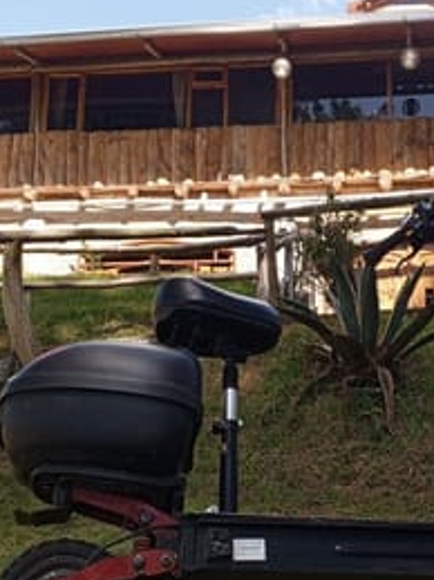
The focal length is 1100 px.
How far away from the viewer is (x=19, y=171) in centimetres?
1959

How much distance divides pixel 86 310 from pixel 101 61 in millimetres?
10006

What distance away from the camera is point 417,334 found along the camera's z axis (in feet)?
26.0

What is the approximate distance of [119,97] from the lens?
20.6 m

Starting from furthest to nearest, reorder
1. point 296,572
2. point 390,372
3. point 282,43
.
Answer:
1. point 282,43
2. point 390,372
3. point 296,572

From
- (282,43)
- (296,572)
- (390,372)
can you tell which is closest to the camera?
(296,572)

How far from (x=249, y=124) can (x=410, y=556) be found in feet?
55.7

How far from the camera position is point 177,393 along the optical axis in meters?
3.49

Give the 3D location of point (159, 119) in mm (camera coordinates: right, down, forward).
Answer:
(-999, -3017, 20412)

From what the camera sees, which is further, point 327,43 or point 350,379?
point 327,43

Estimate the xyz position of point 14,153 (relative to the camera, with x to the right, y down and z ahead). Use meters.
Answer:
(-3.46, -2.31, 19.68)

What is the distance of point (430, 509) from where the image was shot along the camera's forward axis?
6.64 m

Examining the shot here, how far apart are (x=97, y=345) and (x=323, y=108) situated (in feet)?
55.3

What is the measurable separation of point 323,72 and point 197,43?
234 centimetres

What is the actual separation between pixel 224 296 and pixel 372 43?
16.3 meters

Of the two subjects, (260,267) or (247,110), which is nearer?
(260,267)

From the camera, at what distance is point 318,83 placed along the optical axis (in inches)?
787

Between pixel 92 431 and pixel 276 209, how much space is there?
18.4ft

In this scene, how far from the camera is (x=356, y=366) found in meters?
8.00

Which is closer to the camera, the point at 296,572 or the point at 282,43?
the point at 296,572

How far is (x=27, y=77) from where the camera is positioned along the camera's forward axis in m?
20.4

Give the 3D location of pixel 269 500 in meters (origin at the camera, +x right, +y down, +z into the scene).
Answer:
(0.33, 1.34, 6.95)

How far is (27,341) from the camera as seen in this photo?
863 cm
